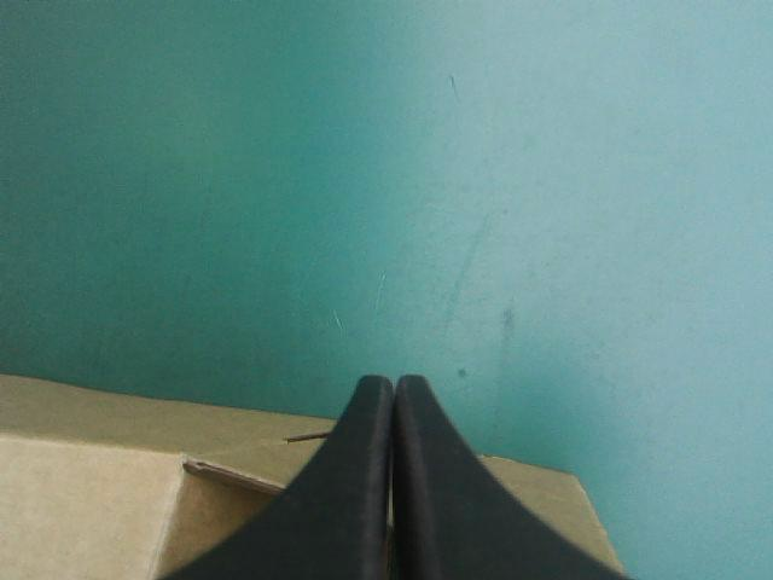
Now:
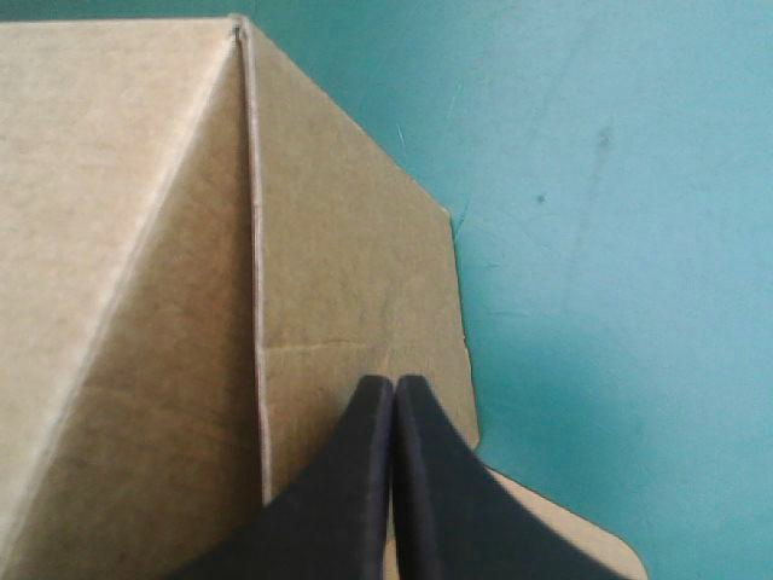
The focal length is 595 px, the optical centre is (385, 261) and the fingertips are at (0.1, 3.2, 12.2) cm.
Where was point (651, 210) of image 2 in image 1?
[553, 379]
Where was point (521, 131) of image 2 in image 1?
[439, 313]
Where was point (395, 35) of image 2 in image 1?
[325, 236]
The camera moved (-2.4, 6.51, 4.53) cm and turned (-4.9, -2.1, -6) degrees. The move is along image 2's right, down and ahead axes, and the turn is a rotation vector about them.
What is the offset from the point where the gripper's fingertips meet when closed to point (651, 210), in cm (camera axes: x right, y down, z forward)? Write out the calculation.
Same point in image 1: (553, 379)
Lens distortion: small
Without the rotation = (553, 379) rotated by (4.9, 2.1, 6) degrees = (564, 346)
Disparity in y = 346 - 210 = 136 px
Pixels from centre = 346 - 261 = 85 px
Depth = (focal length * move down - pixels from centre * move ahead) / disparity = (595 * 6.51 - 85 * 4.53) / 136 = (3873.45 - 385.05) / 136 = 3488.4 / 136 = 25.7 cm
Right of the camera = (x - centre x) * depth / focal length = (651 - 385) * 25.7 / 595 = 11.5 cm
Down from the camera = (y - centre y) * depth / focal length = (210 - 261) * 25.7 / 595 = -2.2 cm
Offset = (right, down, depth) - fingertips = (11.5, -2.2, 25.7) - (0.1, 3.2, 12.2) = (11.4, -5.4, 13.5) cm
Between the fingers? no
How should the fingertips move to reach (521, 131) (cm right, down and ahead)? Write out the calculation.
Same point in image 1: (439, 313)
Lens distortion: small
Without the rotation = (439, 313) rotated by (4.9, 2.1, 6) degrees = (458, 269)
Disparity in y = 269 - 131 = 138 px
Pixels from centre = 269 - 261 = 8 px
Depth = (focal length * move down - pixels from centre * move ahead) / disparity = (595 * 6.51 - 8 * 4.53) / 138 = (3873.45 - 36.24) / 138 = 3837.21 / 138 = 27.8 cm
Right of the camera = (x - centre x) * depth / focal length = (521 - 385) * 27.8 / 595 = 6.4 cm
Down from the camera = (y - centre y) * depth / focal length = (131 - 261) * 27.8 / 595 = -6.1 cm
Offset = (right, down, depth) - fingertips = (6.4, -6.1, 27.8) - (0.1, 3.2, 12.2) = (6.3, -9.3, 15.6) cm
Between the fingers? no
